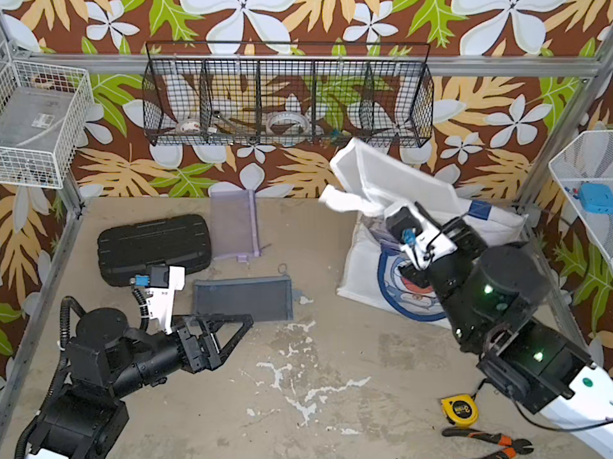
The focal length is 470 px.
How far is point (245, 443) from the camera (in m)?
0.855
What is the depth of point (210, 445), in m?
0.851
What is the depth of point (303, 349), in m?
0.971
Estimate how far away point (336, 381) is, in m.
0.925
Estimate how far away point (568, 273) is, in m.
1.100
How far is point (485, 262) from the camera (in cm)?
47.1
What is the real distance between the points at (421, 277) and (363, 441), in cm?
40.3
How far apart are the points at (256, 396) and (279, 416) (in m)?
0.062
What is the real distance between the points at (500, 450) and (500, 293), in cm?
52.6
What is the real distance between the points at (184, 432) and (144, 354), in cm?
35.2
